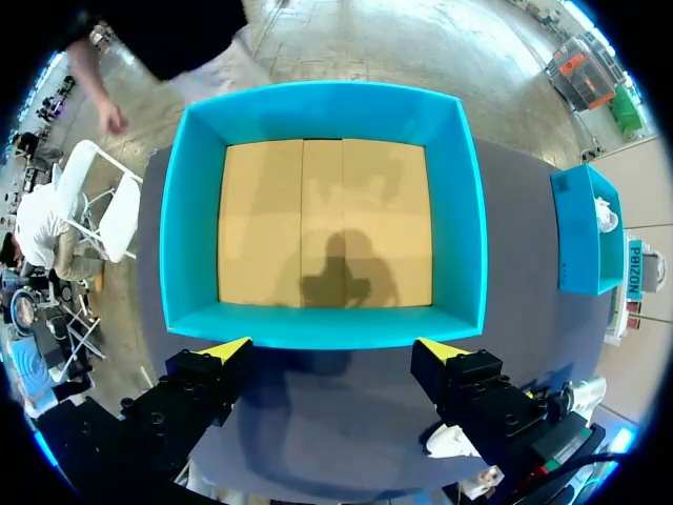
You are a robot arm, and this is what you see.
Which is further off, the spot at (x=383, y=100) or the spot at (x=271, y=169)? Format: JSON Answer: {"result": "spot at (x=271, y=169)"}
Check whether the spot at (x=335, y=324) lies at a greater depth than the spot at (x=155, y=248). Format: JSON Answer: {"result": false}
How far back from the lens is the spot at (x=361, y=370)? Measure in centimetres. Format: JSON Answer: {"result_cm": 34.4}
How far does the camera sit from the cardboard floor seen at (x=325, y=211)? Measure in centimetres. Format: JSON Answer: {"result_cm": 33.9}
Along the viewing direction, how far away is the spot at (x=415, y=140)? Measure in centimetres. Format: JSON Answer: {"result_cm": 32.4}
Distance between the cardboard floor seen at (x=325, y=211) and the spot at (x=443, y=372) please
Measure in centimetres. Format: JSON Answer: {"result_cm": 29.6}
